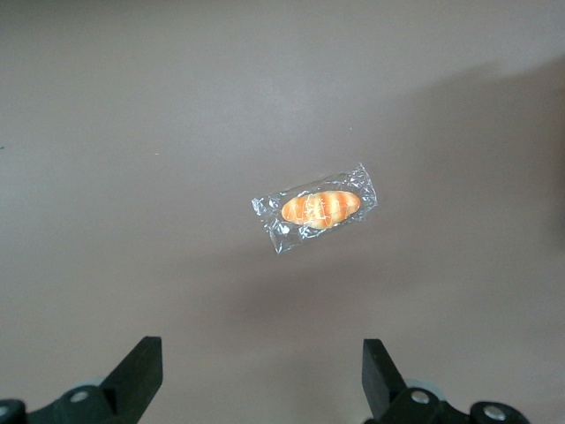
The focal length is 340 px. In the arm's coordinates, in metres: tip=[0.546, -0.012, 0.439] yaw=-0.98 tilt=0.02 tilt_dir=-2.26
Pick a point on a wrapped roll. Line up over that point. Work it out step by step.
Wrapped roll: pixel (318, 208)
Where the gripper would land: (275, 199)
Error right in the picture ≈ 0.074 m
Error up in the picture ≈ -0.015 m
Picture right, in the arm's axes = (cos(yaw), sin(yaw)) = (cos(-0.98), sin(-0.98)) = (0.557, -0.830)
Picture up, in the arm's axes = (-sin(yaw), cos(yaw)) = (0.830, 0.557)
Move = error right * picture right + error up * picture up = 0.074 * (0.557, -0.830) + (-0.015) * (0.830, 0.557) = (0.029, -0.070) m
Target = tip + move = (0.546, -0.012) + (0.029, -0.070) = (0.575, -0.082) m
Length of the move = sqrt(0.029^2 + (-0.070)^2) = 0.076 m
Lined up before the move (within 0.02 m)? 0.076 >= 0.02, so no
